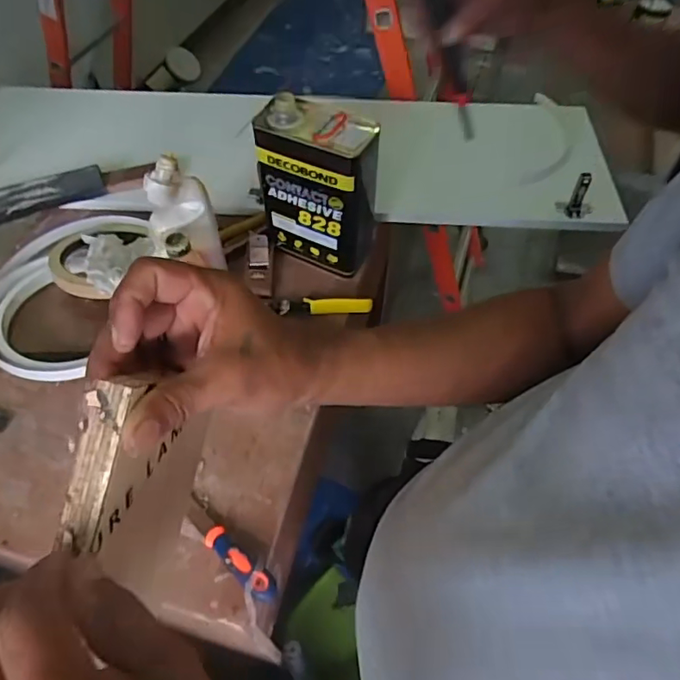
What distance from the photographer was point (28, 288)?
0.84 meters

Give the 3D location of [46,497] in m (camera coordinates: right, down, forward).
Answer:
(-0.377, 0.199, 0.700)

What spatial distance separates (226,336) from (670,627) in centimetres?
22.4

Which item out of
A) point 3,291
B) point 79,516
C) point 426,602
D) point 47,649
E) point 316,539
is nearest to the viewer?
point 47,649

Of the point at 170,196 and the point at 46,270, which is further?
the point at 46,270

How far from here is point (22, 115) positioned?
1156 millimetres

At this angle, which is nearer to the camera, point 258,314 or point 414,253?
point 258,314

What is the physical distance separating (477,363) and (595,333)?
80 millimetres

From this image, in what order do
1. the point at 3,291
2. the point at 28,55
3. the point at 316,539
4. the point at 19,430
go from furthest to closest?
the point at 28,55 > the point at 316,539 > the point at 3,291 > the point at 19,430

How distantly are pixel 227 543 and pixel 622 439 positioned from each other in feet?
1.70

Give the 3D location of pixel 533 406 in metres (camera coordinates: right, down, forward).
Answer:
(0.119, 0.039, 0.336)

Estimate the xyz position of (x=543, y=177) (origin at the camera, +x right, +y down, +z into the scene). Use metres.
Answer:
(0.363, -0.295, 0.952)

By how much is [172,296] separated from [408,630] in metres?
0.23

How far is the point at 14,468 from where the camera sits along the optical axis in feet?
2.27

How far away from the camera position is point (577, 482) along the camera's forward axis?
0.849ft

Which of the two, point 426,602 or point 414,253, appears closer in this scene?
point 426,602

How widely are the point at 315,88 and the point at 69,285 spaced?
217.1cm

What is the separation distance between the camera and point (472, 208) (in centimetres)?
94.2

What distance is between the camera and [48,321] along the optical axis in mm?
840

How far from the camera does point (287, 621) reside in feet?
4.05

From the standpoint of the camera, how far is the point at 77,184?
944mm

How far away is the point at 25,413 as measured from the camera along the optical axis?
0.75 m

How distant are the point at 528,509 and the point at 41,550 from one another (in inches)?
25.30
